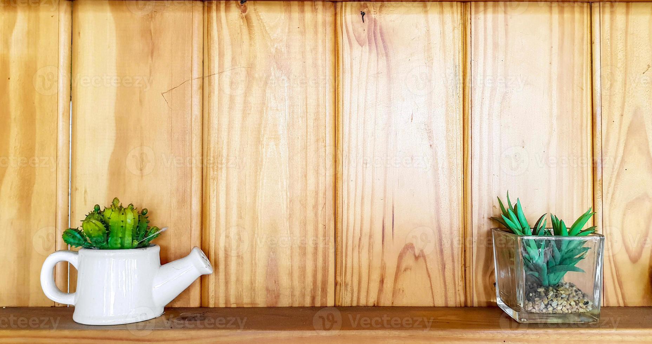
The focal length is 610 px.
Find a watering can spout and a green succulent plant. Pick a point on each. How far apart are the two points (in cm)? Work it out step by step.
Watering can spout: pixel (179, 276), depth ≈ 52.8 cm
Green succulent plant: pixel (544, 250), depth ≈ 50.1 cm
Offset in the image plane ≈ 30.8 cm
Depth offset = 52.8 − 50.1 = 2.7 cm
Distance = √(offset in the image plane² + depth offset²) = √(30.8² + 2.7²) = 30.9 cm
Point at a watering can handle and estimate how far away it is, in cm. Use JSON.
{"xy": [50, 276], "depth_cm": 52.1}
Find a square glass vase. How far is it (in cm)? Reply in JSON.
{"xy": [547, 276], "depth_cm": 50.0}
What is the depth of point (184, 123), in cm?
57.6
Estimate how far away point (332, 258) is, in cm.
57.4
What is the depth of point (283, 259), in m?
0.57
